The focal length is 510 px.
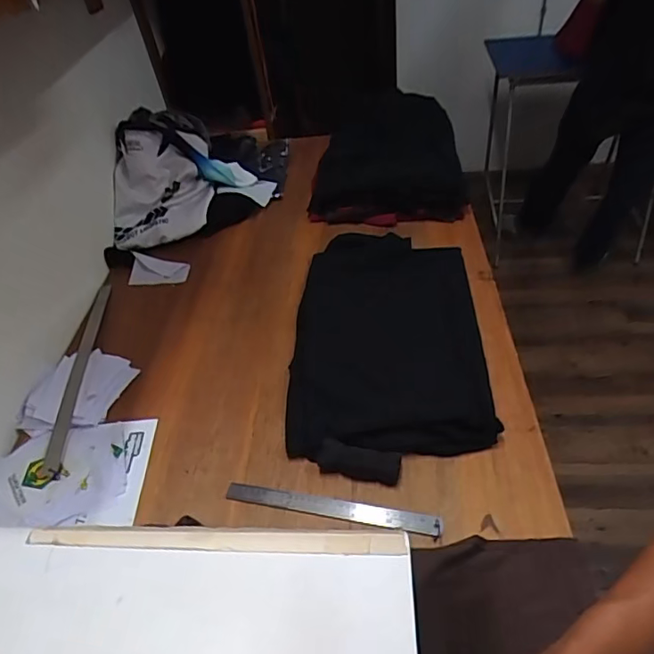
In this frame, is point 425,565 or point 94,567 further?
point 425,565

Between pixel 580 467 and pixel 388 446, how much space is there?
111.6 centimetres

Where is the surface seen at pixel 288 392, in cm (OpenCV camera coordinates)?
(-7.1, 11.9, 93.5)

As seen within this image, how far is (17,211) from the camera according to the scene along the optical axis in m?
1.025

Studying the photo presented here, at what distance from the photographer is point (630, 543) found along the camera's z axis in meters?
1.425

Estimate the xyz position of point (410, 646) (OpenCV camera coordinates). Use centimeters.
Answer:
(7.9, 30.1, 48.4)

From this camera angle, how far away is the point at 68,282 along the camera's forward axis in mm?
1116

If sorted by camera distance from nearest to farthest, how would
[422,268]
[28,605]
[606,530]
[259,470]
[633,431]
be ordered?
[28,605], [259,470], [422,268], [606,530], [633,431]

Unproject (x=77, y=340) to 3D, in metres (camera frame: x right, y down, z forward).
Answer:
(-0.530, 0.029, 1.093)

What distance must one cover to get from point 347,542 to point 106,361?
63.1cm

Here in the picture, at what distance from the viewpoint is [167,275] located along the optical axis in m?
1.207

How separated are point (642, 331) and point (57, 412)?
209.7 centimetres

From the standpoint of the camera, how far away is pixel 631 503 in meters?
1.530

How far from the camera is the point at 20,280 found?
1001 millimetres

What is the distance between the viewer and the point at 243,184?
1369 mm

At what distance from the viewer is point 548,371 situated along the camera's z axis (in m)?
1.900

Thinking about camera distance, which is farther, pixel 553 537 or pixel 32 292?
pixel 32 292

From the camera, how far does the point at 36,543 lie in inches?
23.03

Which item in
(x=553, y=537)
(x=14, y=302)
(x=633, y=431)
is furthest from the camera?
(x=633, y=431)

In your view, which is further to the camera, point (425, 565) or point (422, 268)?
point (422, 268)

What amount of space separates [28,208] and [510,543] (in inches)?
42.61

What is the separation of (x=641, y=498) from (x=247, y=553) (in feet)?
4.729

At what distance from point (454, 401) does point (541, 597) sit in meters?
0.294
